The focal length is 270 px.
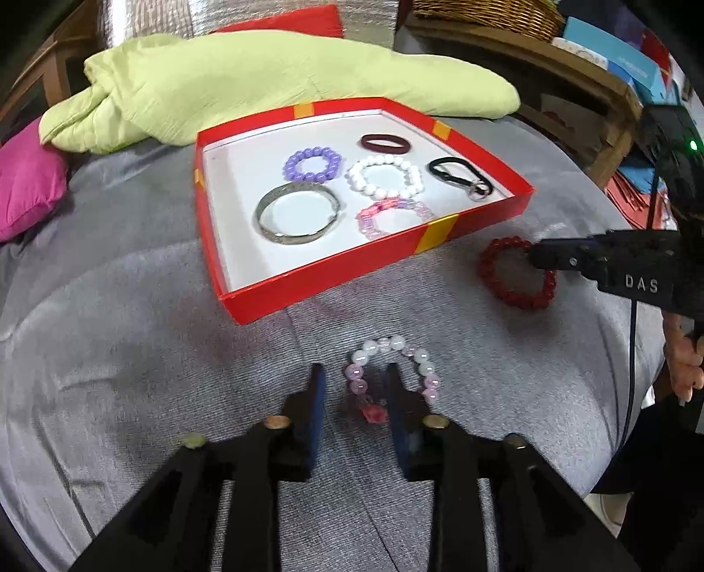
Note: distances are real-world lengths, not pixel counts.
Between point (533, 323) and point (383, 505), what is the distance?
0.14m

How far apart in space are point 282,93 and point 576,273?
405 millimetres

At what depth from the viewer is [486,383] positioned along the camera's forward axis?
13.1 cm

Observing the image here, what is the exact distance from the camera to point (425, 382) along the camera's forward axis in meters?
0.13

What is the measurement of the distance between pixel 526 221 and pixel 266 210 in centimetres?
23.1

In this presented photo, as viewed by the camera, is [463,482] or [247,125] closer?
[463,482]

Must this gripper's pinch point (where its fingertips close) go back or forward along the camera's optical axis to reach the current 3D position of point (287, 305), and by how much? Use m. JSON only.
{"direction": "forward", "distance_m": 0.021}

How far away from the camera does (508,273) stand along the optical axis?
0.17 m

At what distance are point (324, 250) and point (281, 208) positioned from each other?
5.6 cm

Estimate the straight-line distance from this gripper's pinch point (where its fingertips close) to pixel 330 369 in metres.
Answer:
0.01

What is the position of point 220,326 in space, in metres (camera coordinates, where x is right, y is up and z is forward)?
(-0.077, -0.014, 0.144)

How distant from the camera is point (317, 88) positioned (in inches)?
11.35

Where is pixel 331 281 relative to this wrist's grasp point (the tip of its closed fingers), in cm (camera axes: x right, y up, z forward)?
(-1.1, 4.6, 2.4)

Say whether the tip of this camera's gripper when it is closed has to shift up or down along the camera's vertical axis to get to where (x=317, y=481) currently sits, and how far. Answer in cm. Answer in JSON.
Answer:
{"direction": "down", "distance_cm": 4.9}

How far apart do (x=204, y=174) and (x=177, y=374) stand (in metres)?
0.20

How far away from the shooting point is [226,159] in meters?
0.24

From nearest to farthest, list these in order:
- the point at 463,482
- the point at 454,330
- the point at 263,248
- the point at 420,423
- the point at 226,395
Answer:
1. the point at 463,482
2. the point at 420,423
3. the point at 226,395
4. the point at 454,330
5. the point at 263,248

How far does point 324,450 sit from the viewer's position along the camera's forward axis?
11.4cm

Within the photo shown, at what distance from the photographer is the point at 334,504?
100 mm

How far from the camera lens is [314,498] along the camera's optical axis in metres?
0.10

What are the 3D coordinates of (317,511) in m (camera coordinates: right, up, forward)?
(-0.016, -0.098, 0.097)

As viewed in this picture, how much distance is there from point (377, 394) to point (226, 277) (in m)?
0.12

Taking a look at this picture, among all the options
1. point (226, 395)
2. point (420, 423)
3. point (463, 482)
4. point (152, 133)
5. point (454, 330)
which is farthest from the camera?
point (152, 133)

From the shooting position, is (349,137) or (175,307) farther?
(349,137)

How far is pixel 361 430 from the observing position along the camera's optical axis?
4.69 inches

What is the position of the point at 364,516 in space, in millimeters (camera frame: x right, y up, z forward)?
(6, -101, 97)

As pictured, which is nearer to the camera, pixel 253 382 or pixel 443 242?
pixel 253 382
